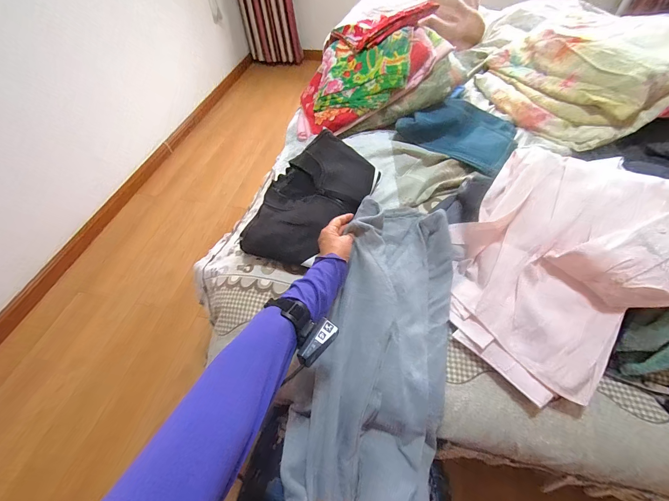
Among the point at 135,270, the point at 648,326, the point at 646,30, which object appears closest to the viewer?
the point at 648,326

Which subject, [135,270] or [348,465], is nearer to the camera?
[348,465]

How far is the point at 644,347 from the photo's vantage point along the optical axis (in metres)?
0.45

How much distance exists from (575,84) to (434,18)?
2.235 ft

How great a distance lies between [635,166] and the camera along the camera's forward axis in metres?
0.66

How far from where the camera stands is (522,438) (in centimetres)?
46.6

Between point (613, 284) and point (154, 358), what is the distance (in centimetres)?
142.1

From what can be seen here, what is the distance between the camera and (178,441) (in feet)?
0.89

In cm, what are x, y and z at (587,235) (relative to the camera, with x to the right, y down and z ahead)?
(40.5, -2.3, 46.1)

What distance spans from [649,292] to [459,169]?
1.505 ft

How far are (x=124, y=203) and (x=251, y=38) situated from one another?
5.347 feet

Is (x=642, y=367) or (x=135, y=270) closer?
(x=642, y=367)

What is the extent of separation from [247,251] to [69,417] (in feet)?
3.42

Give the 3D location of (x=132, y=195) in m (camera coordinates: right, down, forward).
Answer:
(-0.948, -0.258, 1.347)

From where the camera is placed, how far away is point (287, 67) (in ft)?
8.12

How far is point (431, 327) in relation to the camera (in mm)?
539

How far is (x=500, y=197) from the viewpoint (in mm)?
569

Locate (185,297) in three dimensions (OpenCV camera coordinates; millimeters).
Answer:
(-638, 203, 1230)

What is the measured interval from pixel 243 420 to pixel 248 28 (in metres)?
2.59

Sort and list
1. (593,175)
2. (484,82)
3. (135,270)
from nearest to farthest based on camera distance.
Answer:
1. (593,175)
2. (484,82)
3. (135,270)

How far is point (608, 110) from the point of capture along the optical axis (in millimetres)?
698

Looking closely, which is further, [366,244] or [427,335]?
[366,244]

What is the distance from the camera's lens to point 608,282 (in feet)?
1.42
